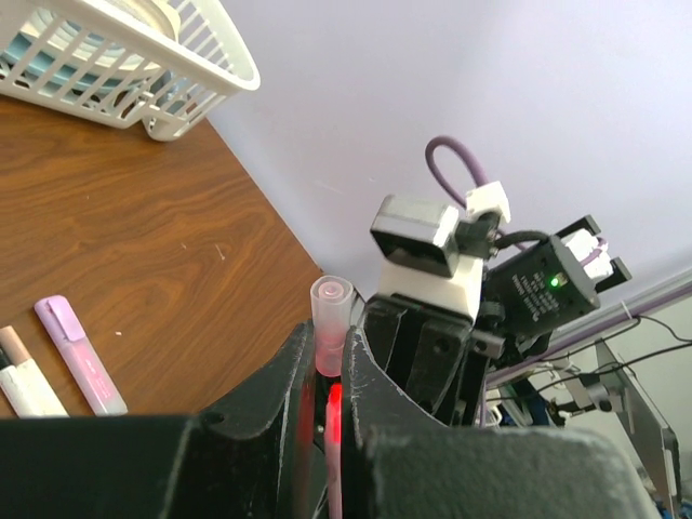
Distance of the spot at pixel (321,165) from the lens? In mm, please.
About 808 millimeters.
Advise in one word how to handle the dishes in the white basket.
Carefully
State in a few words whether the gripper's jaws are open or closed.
Closed on an object
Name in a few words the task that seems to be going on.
Picking up pens
How far away from the viewer does the white pen seen at (24,375) sit? In mm, please.
Roughly 307 millimeters.
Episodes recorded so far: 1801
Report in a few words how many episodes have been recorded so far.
1801 episodes
